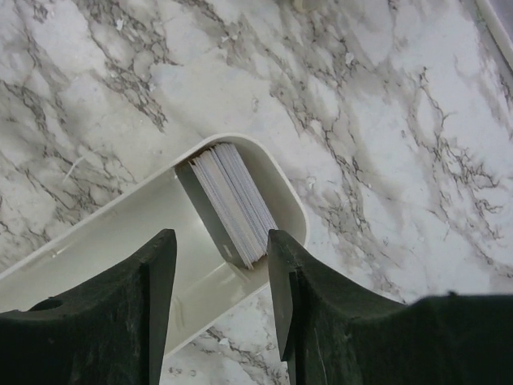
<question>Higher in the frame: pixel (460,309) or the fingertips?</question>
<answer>the fingertips</answer>
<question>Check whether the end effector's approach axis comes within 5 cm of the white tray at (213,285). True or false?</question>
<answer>false</answer>
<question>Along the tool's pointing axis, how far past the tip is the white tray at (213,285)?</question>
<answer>1.6 in</answer>
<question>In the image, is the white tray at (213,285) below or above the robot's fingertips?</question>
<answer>below</answer>
